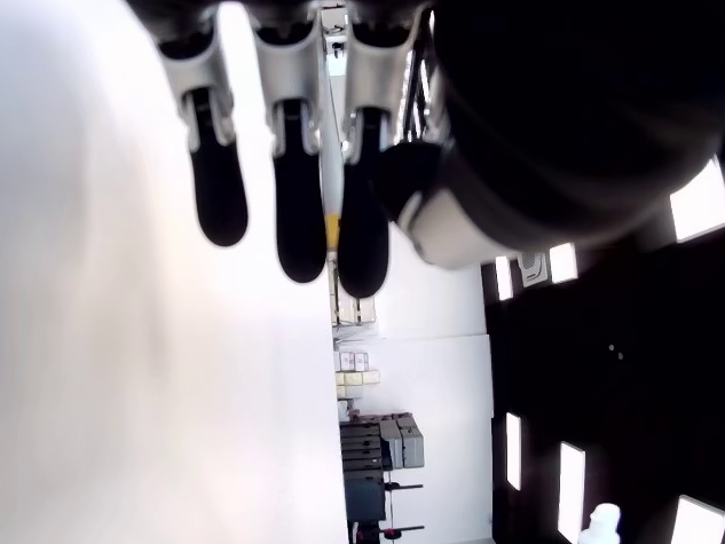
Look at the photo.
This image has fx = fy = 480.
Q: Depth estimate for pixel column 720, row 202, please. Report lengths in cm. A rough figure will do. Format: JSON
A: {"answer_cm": 182}
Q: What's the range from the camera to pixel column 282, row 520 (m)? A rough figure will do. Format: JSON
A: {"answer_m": 0.25}
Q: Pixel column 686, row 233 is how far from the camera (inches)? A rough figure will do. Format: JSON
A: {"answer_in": 83}
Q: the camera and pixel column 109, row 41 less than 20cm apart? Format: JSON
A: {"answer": true}
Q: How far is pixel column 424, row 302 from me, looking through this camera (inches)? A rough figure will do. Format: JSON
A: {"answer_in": 166}
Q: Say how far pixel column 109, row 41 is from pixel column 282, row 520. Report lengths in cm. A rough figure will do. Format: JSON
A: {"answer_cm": 26}
